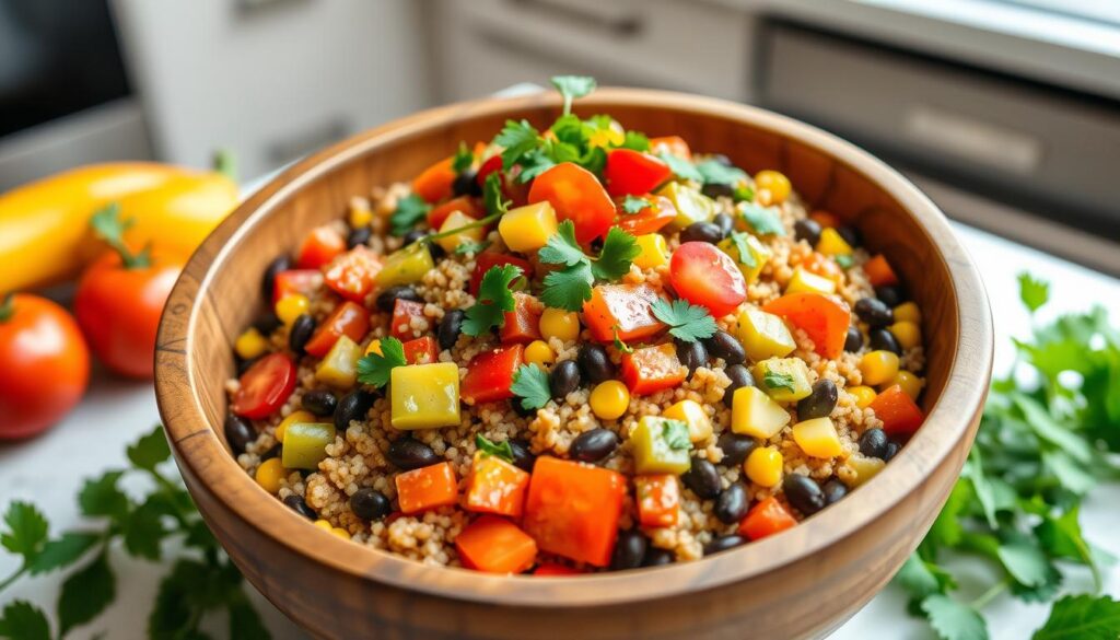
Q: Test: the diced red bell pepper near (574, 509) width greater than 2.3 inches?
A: No
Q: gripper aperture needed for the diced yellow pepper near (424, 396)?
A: Approximately 0.8 inches
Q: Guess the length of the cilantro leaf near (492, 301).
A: Approximately 1.0 inches
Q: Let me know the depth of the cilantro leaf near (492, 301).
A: Approximately 18.9 inches
